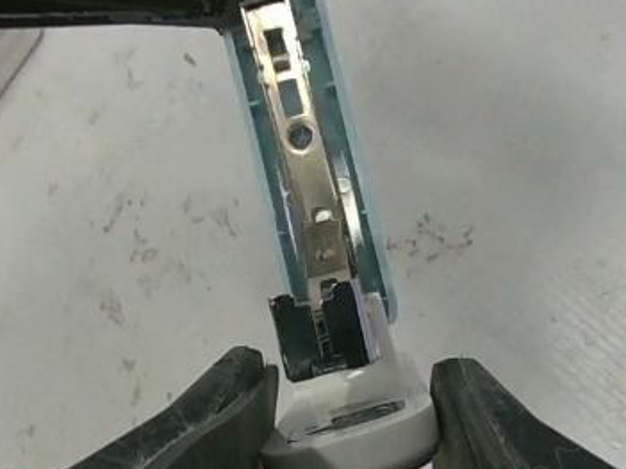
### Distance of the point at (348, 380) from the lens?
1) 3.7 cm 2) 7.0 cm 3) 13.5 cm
3) 13.5 cm

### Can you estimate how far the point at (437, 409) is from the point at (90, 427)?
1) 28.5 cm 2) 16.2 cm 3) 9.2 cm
1) 28.5 cm

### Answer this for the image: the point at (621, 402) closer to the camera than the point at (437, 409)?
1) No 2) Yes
1) No

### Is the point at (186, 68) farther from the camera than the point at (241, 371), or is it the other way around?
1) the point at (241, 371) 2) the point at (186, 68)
2) the point at (186, 68)

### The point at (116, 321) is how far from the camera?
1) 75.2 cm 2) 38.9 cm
2) 38.9 cm

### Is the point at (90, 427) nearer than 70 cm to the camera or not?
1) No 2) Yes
2) Yes

